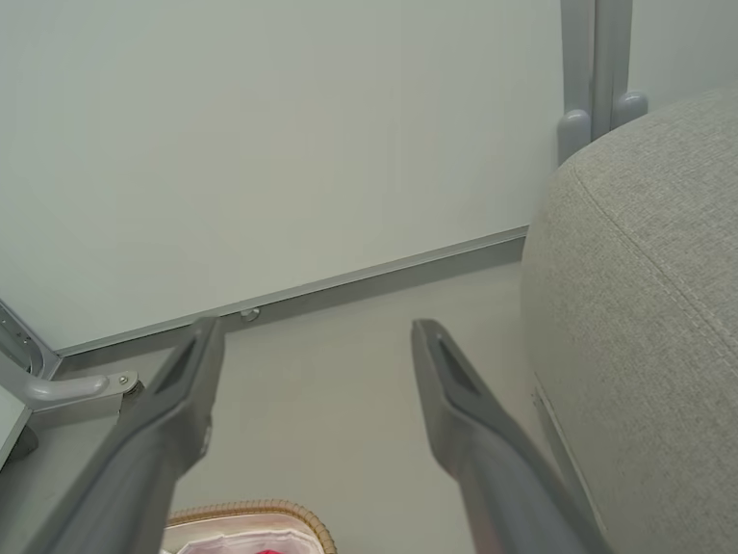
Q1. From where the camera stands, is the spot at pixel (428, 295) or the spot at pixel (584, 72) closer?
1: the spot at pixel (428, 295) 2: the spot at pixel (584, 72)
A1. 2

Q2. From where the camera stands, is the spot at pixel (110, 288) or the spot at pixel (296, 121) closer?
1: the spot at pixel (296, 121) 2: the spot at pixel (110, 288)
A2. 1

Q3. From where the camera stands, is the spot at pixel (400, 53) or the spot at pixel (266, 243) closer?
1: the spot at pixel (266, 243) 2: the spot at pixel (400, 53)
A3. 2

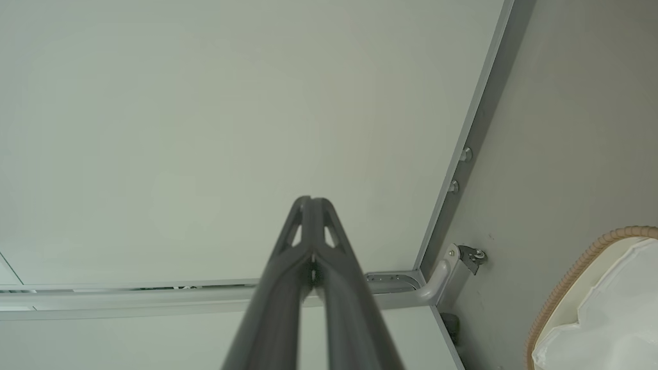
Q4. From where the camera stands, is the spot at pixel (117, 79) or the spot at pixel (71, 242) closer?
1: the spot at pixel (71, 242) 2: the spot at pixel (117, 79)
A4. 2

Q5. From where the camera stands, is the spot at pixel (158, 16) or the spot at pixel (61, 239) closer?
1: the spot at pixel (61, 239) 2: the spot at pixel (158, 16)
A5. 2

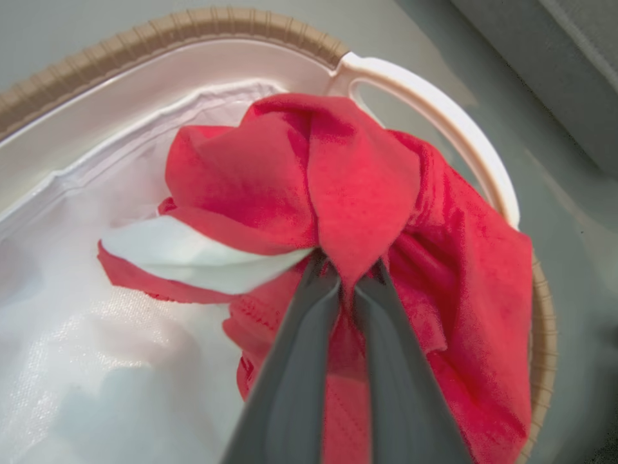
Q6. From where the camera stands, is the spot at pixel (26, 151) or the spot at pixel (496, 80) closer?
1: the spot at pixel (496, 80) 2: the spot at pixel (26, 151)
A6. 2

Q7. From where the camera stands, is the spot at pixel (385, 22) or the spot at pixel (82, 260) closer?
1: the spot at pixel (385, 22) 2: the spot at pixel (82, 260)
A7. 2

